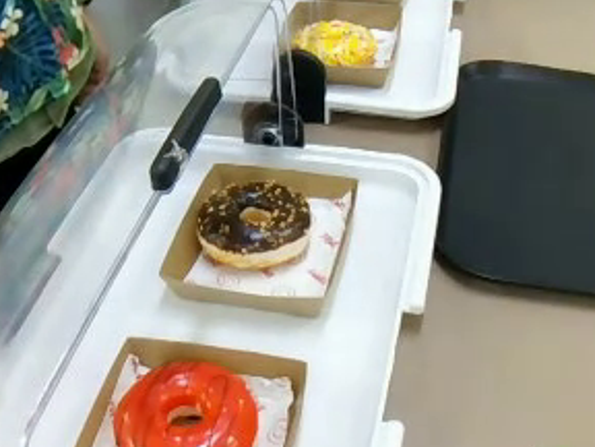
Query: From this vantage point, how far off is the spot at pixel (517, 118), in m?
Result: about 0.749 meters
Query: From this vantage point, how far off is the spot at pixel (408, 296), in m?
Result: about 0.544 meters
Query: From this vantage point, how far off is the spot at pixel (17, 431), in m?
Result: about 0.290 meters
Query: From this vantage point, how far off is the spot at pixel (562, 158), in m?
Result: about 0.702 meters
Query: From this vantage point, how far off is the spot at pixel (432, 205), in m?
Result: about 0.617 meters
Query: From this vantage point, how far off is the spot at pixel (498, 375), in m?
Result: about 0.516 meters
